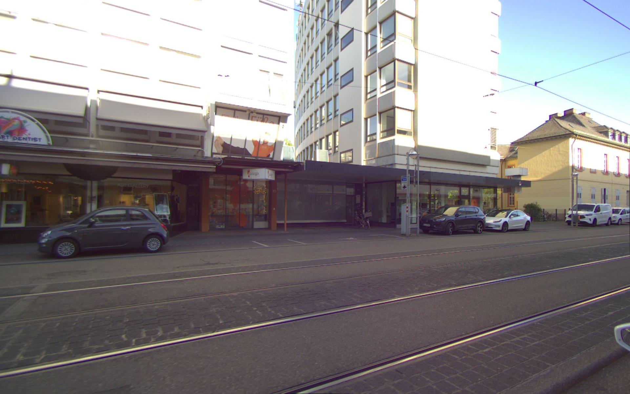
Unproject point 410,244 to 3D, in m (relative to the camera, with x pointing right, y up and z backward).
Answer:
(3.57, -1.65, -12.33)

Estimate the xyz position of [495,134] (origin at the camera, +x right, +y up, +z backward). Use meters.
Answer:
(15.64, 5.47, -28.42)

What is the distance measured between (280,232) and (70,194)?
16.0 meters

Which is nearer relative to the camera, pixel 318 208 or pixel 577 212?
pixel 318 208

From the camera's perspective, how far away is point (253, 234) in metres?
16.1

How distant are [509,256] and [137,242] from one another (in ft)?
36.7

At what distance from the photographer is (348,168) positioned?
58.4 ft

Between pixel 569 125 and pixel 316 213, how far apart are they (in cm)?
3499

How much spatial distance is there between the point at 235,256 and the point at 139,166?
7.62m

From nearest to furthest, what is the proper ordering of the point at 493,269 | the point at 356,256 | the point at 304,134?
the point at 493,269 < the point at 356,256 < the point at 304,134

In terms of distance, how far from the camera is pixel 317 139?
3333 cm

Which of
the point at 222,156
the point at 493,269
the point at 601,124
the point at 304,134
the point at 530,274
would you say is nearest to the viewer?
the point at 530,274

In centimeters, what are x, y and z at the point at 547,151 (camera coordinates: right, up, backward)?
(2571, 519, -3617)

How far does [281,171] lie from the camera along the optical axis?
61.3ft

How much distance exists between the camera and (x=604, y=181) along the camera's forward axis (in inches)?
1558

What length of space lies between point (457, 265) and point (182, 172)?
46.6ft

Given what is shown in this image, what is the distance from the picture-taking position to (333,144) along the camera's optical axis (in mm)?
30000

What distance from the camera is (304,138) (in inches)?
1511

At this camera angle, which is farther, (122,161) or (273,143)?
(273,143)

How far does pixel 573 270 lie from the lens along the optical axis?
276 inches

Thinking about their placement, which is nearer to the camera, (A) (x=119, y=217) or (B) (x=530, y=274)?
(B) (x=530, y=274)

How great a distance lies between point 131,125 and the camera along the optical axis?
43.2ft

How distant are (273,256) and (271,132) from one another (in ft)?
34.8
